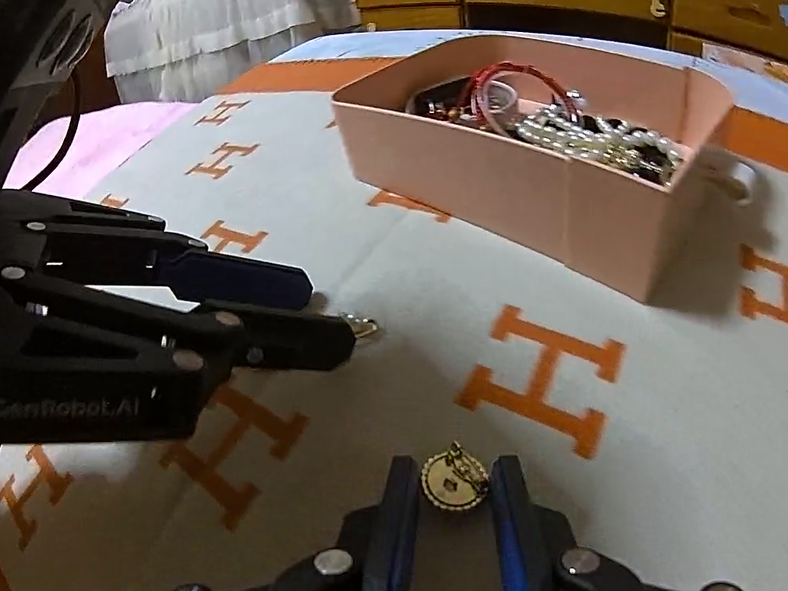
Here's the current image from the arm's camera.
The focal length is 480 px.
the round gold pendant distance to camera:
5 inches
